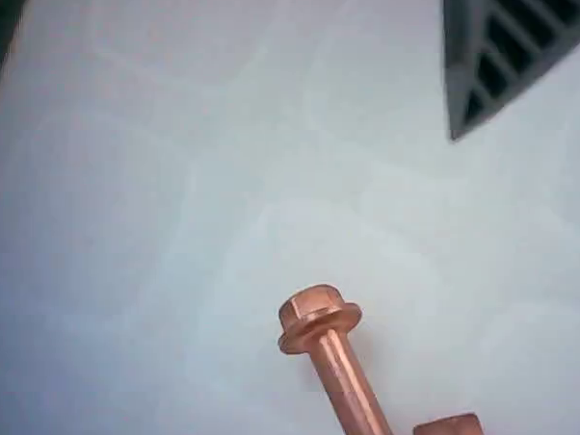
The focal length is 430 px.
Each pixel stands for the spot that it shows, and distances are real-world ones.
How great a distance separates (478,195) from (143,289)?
0.639ft

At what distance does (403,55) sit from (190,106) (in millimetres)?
114

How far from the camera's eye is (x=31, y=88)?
0.223m

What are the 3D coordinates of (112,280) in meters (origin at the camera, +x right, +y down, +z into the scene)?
(-0.099, 0.035, 0.244)

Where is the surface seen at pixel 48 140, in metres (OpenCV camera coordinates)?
(-0.125, -0.040, 0.228)

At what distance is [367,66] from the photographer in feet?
0.748

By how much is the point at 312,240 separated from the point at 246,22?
119mm

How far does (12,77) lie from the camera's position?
22.2cm

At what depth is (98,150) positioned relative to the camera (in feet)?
0.758

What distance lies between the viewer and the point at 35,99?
0.224 metres

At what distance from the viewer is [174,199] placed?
0.779 ft

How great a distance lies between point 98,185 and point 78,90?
4.9cm

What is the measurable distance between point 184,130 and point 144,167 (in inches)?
1.17

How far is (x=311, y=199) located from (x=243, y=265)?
0.053 metres

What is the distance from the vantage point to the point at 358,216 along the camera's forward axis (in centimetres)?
24.3

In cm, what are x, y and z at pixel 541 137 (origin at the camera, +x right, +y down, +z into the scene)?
(13.8, -4.4, 23.7)

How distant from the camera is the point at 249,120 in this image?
0.232 metres

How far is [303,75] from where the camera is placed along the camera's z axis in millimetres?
228
